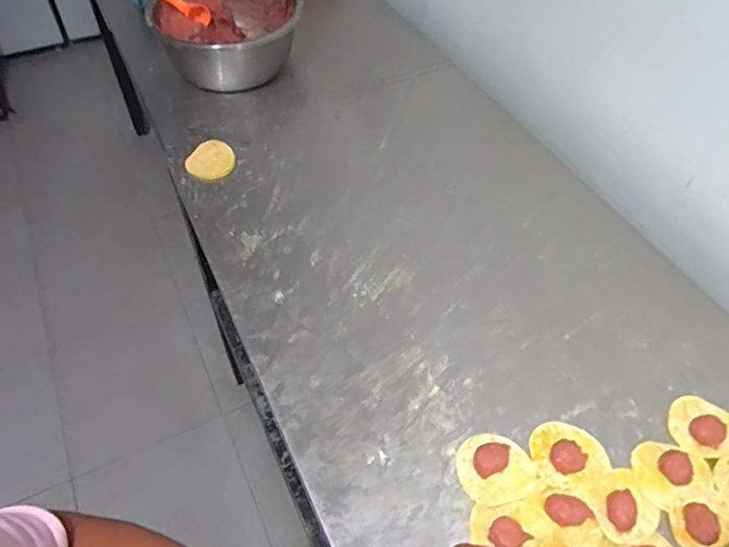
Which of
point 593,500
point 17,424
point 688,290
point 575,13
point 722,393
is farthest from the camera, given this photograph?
point 17,424

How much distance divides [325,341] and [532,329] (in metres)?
0.275

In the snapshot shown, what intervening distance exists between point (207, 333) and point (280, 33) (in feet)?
3.054

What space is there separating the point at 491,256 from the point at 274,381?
0.363 meters

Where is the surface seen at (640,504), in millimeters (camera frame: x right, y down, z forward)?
(297, 248, 635)

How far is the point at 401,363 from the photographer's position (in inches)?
28.76

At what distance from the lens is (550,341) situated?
75.4 centimetres

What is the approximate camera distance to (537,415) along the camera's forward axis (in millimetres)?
694

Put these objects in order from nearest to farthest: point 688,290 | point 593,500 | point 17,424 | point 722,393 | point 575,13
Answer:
point 593,500 < point 722,393 < point 688,290 < point 575,13 < point 17,424

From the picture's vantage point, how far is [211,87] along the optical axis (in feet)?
3.504

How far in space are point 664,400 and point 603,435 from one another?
0.318 feet

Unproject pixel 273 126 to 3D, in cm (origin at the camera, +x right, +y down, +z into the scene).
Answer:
(-16.5, -26.8, 101.6)

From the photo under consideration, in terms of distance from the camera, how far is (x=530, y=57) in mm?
1272

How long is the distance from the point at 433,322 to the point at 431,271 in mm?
88

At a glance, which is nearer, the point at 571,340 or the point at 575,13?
the point at 571,340

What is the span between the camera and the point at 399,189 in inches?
36.33

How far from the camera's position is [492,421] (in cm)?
68.8

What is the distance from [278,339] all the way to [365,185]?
31.4 cm

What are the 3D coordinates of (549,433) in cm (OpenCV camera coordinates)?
(21.5, 18.6, 67.8)

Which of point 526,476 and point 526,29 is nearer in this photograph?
point 526,476

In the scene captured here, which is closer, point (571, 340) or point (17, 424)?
point (571, 340)

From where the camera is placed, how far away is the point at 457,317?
0.780 metres

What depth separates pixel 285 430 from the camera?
0.669 meters
